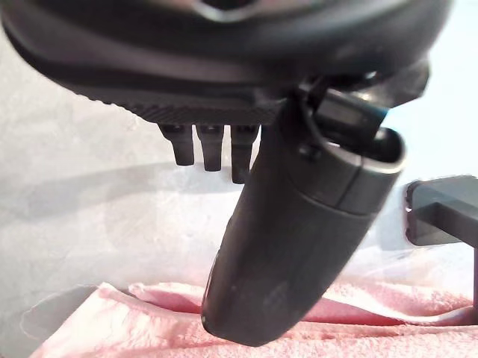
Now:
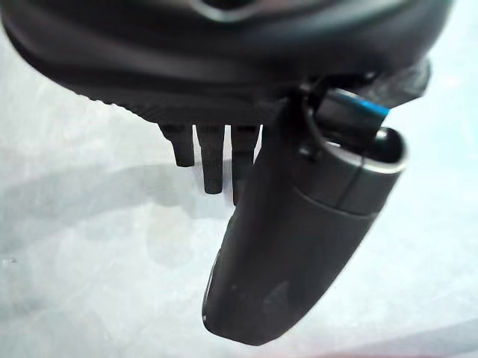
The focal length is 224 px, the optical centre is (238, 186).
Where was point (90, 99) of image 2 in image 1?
on the gripper
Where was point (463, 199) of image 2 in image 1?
out of view
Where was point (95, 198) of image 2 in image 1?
moved
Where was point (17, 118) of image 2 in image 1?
hidden
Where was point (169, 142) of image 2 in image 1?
on the gripper
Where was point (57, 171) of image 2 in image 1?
hidden
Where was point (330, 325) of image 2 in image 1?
[396, 267]
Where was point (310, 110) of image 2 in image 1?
on the gripper
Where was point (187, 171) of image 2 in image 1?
moved
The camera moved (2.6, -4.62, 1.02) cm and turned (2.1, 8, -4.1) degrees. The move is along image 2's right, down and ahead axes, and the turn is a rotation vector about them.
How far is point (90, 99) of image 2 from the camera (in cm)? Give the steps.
Match in image 1: it moves with the camera, so can't triangulate
Depth ≈ 4.9 cm
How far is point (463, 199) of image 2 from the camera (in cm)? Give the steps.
Match in image 1: out of view, so can't triangulate
Depth ≈ 27.0 cm
